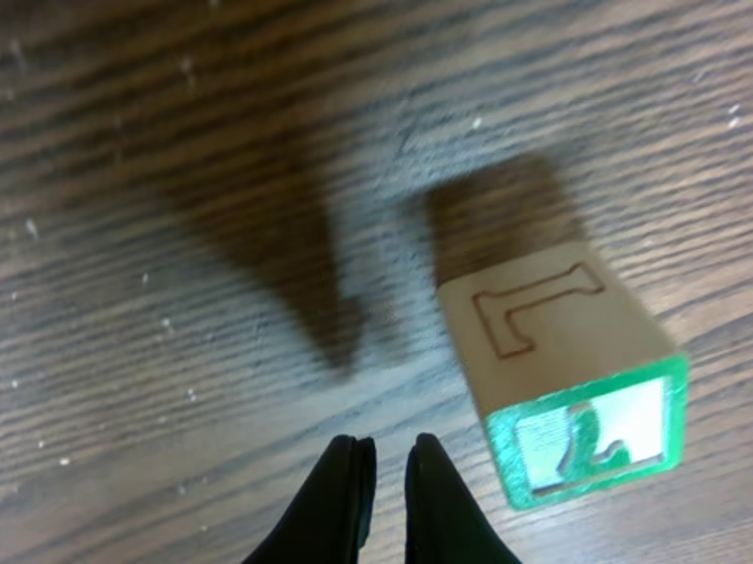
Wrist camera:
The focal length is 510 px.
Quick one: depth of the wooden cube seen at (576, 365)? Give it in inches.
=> 2.8 inches
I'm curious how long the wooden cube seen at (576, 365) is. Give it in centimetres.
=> 4.0 centimetres
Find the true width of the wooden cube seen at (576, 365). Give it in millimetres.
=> 28 millimetres
